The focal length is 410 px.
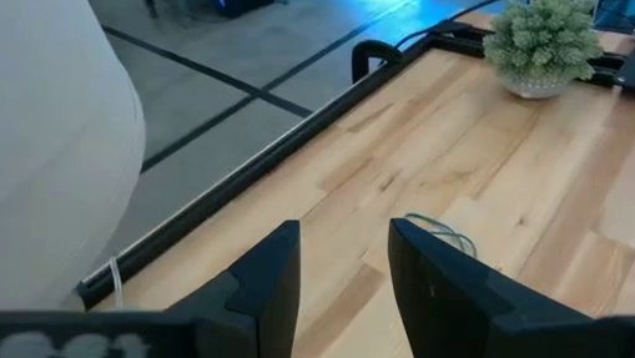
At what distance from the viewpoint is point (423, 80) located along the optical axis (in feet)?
2.27

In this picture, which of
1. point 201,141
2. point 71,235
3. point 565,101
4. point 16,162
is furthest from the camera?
point 201,141

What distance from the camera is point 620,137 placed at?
0.53 metres

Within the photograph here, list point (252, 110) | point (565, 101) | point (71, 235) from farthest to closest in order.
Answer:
point (252, 110)
point (565, 101)
point (71, 235)

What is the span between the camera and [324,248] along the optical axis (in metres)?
0.46

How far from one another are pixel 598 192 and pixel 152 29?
3.81 meters

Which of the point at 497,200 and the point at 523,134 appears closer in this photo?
the point at 497,200

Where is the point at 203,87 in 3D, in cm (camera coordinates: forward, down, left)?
(263.1, -60.1, 74.9)

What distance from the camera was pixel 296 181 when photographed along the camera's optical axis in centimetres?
54.5

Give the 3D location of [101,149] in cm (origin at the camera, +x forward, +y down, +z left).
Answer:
(19.6, -1.5, 10.7)

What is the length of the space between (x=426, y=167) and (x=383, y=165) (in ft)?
0.18

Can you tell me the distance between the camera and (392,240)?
0.10 meters

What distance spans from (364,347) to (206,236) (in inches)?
9.08

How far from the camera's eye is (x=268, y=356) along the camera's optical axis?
65 millimetres

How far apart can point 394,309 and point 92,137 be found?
309 millimetres

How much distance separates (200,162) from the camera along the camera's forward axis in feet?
6.73

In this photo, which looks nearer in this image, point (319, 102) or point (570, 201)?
point (570, 201)

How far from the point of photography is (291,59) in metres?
2.78

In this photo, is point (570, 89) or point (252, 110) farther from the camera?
point (252, 110)

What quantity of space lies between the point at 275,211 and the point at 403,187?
0.539 ft

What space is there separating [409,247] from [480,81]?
65.8cm

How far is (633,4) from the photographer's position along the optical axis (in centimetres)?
245.6

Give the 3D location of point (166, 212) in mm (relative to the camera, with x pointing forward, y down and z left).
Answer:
(1795, 149, 674)
